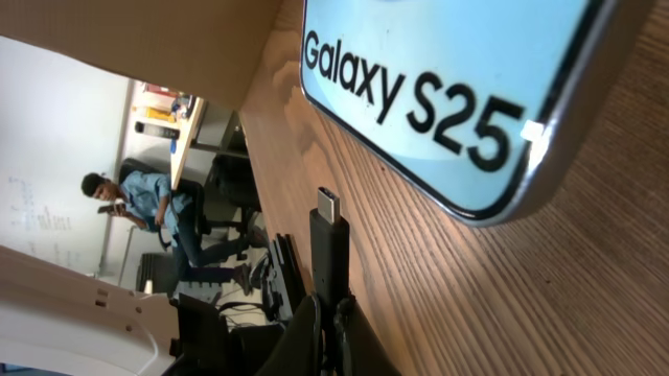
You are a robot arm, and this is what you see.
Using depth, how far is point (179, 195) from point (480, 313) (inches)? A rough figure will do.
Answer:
95 inches
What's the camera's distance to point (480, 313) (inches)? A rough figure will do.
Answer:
9 inches
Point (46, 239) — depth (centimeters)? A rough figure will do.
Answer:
266 centimeters
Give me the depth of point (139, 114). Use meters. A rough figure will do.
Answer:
2.14 meters
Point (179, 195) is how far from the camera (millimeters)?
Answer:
2332 millimeters
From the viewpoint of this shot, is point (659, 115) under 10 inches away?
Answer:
yes
